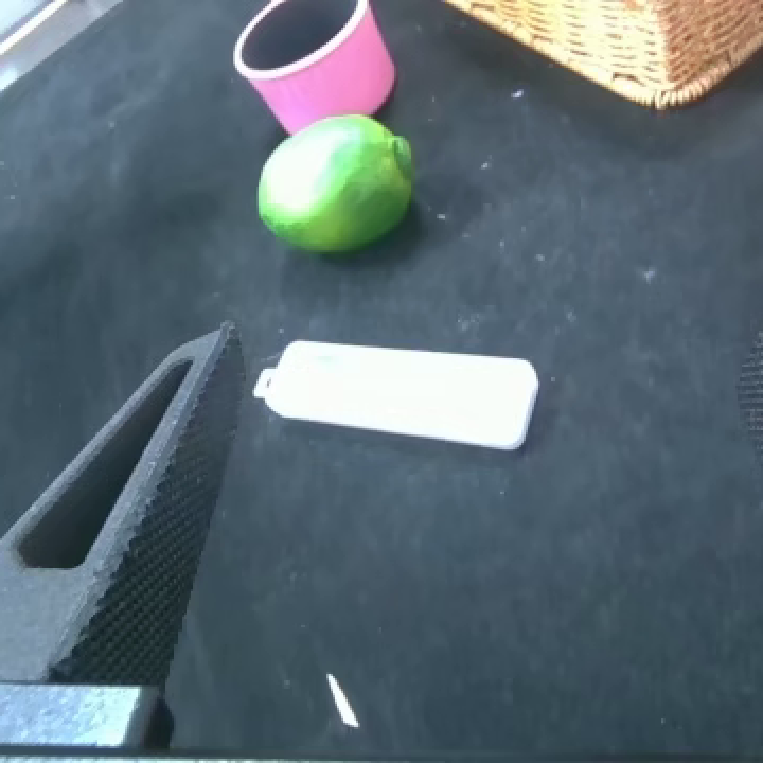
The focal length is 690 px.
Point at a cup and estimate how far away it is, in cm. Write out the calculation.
Pixel: (344, 83)
Edges: (244, 76), (384, 43)
Apparent span = sqrt((384 - 244)^2 + (76 - 43)^2) = 144 px
Real span ≈ 8.5 cm
Depth = focal length * real span / apparent span = 690 * 8.5 / 144 = 40.7 cm
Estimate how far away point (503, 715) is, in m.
0.23
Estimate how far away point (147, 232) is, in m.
0.45
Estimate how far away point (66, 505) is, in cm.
8.8
